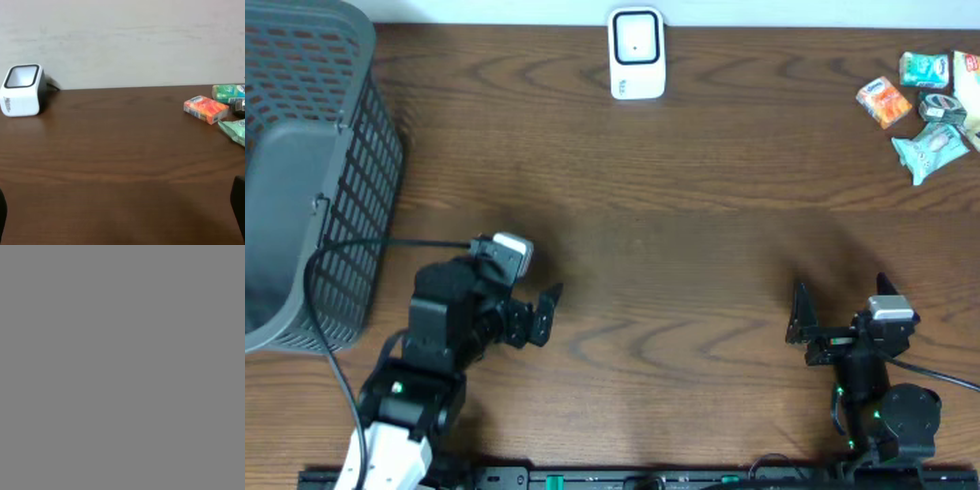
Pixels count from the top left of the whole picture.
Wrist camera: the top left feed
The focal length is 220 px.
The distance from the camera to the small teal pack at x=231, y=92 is 18.7 in.
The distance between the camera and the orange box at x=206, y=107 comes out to 16.9 in.
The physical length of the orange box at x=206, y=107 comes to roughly 3.2 in.
